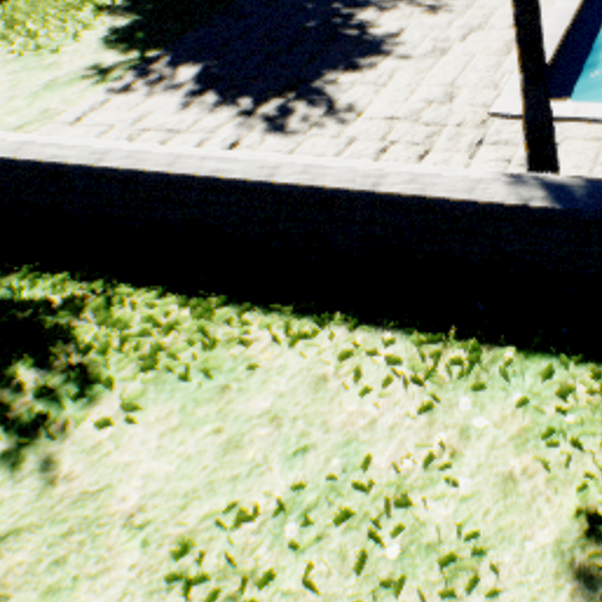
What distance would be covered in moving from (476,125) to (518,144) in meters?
0.58

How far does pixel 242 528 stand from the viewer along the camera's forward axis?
14.2 ft

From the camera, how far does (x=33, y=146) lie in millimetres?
6569

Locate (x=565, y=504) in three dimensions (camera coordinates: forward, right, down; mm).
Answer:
(3826, 1340, 1013)

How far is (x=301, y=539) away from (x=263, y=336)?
1571 millimetres

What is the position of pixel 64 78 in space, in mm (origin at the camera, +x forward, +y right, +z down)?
(10040, -2912, -2876)

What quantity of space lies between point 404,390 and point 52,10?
10535 millimetres

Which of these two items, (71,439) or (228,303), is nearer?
(71,439)

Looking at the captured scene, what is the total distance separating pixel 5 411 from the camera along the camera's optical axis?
18.0 feet

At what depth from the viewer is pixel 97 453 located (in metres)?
5.02

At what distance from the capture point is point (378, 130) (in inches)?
282

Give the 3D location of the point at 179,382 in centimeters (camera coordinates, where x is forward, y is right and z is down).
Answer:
(527, -71, 47)

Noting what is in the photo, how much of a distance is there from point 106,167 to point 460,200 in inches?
113

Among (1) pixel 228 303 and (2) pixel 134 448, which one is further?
(1) pixel 228 303

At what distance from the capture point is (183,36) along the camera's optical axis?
1041 cm

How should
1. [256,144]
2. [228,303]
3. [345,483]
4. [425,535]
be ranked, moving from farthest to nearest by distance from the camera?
1. [256,144]
2. [228,303]
3. [345,483]
4. [425,535]

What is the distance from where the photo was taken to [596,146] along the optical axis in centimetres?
605

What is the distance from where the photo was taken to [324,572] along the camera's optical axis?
4.00 metres

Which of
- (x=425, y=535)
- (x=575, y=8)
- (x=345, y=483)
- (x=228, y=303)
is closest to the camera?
(x=425, y=535)

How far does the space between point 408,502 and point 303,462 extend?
2.28 feet

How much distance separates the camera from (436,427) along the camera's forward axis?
4.41 m

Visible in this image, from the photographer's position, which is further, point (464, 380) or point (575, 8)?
point (575, 8)

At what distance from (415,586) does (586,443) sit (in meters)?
1.13
